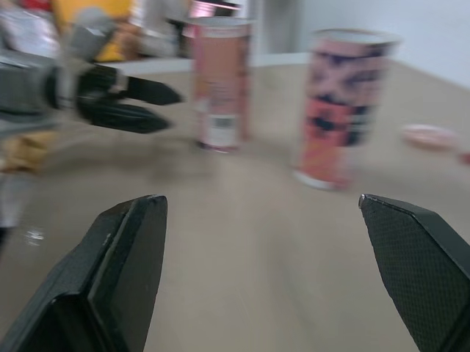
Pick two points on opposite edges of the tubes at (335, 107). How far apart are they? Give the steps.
Physical size ≈ 7.0 cm
Endpoints: (305, 101), (372, 115)
Size in pixels = √((372 - 305)² + (115 - 101)²) = 68 px
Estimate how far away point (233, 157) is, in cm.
35.9
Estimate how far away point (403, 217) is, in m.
0.08
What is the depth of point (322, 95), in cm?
26.5
